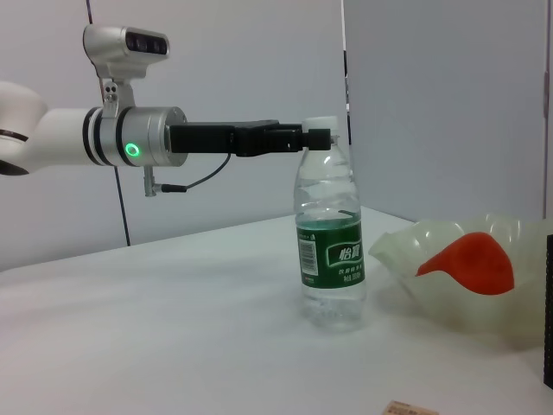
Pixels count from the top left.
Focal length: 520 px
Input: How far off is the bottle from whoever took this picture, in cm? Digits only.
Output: 46.4
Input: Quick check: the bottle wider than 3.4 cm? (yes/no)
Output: yes
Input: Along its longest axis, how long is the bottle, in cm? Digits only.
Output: 19.4
